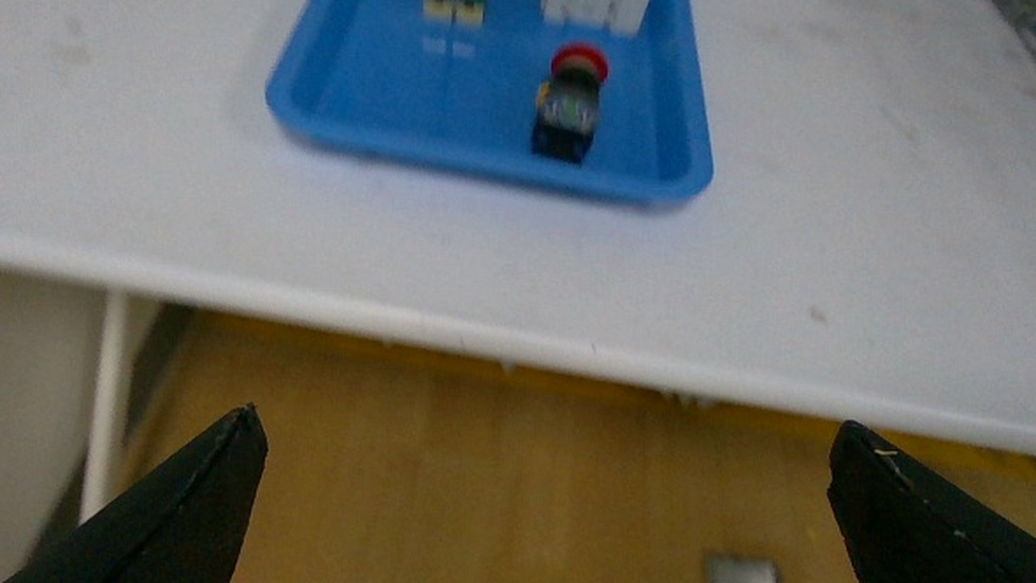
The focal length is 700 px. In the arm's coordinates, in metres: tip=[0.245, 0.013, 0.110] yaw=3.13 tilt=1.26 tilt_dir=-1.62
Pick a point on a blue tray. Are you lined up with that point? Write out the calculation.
Blue tray: at (369, 81)
Spot straight below the gripper: below the picture
Offset right in the picture ~ -0.054 m
Offset up in the picture ~ 0.342 m
Picture right, in the arm's axes = (cos(yaw), sin(yaw)) = (cos(3.13), sin(3.13)) = (-1.000, 0.012)
Picture up, in the arm's axes = (-sin(yaw), cos(yaw)) = (-0.012, -1.000)
Move = offset right * picture right + offset up * picture up = -0.054 * (-1.000, 0.012) + 0.342 * (-0.012, -1.000) = (0.050, -0.343) m
Goal = tip + move = (0.245, 0.013) + (0.050, -0.343) = (0.295, -0.330) m
Distance to move = sqrt(0.050**2 + (-0.343)**2) = 0.347 m
Lined up (within 0.02 m)? 0.347 >= 0.02, so no
